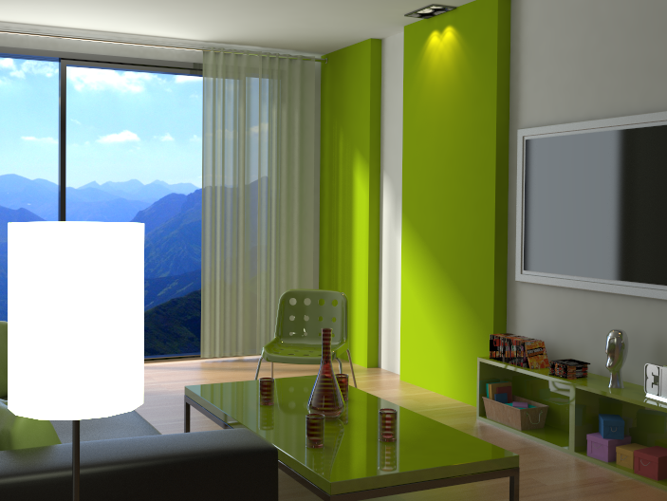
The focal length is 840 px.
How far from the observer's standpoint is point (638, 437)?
4.42m

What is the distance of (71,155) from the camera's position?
1246 centimetres

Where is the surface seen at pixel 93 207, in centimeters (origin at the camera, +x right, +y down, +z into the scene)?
(-364, -65, 1261)

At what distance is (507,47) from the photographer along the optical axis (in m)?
5.29

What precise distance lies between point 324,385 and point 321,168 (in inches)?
157

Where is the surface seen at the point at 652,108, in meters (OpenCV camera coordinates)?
(1.62, -0.72, 4.33)

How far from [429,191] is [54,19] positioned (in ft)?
9.79

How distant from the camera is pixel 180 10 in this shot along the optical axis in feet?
18.8

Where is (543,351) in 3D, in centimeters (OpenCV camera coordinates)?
(120, 58, 490)

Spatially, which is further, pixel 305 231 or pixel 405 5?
pixel 305 231

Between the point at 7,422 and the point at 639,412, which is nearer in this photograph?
the point at 7,422

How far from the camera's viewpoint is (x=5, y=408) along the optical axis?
7.90ft

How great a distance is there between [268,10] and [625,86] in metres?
2.49

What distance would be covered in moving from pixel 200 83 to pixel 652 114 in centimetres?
947

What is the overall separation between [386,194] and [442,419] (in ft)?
6.96

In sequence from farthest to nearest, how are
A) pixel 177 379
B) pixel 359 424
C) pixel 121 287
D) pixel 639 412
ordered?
pixel 177 379, pixel 639 412, pixel 359 424, pixel 121 287

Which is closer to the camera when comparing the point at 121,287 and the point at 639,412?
the point at 121,287

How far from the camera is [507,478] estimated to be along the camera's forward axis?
408cm

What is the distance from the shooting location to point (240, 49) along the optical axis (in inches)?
280

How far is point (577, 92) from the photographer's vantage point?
15.7ft

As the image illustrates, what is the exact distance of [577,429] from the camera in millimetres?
4473

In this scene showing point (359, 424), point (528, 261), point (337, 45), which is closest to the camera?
point (359, 424)

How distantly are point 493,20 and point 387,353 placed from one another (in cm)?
273
